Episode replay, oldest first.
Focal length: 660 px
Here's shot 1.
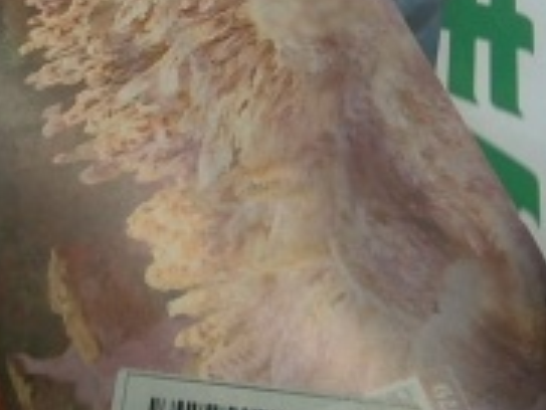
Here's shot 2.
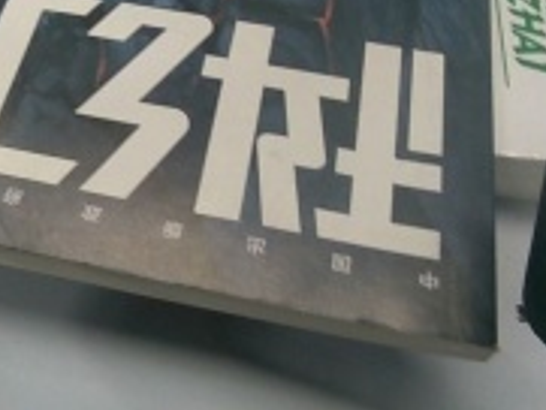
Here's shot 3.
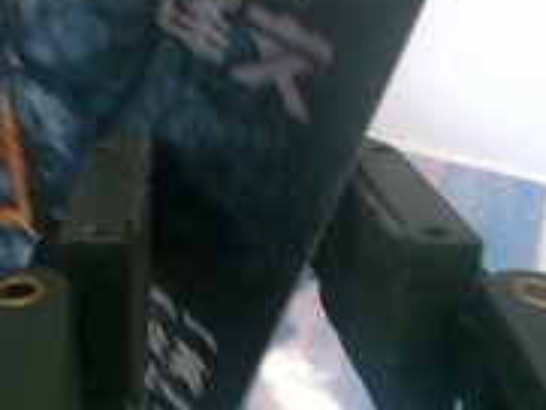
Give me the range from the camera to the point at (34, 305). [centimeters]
6.4 cm.

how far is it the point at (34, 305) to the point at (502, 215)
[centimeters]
23.1 cm.

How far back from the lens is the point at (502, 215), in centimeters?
26.7 cm.

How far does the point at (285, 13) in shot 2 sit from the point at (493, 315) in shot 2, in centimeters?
6.4 cm.

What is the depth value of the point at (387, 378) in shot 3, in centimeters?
8.2 cm.

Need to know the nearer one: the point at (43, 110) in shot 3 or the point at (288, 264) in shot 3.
The point at (288, 264) in shot 3.

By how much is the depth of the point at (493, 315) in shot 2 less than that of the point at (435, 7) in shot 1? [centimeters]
2.4 cm.

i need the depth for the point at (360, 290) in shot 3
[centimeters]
8.6 cm.

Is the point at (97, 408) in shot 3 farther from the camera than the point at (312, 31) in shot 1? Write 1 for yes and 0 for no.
0

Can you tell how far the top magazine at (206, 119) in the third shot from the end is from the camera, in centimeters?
9.5 cm.

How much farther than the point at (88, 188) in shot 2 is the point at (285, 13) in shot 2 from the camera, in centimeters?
2.0 cm.

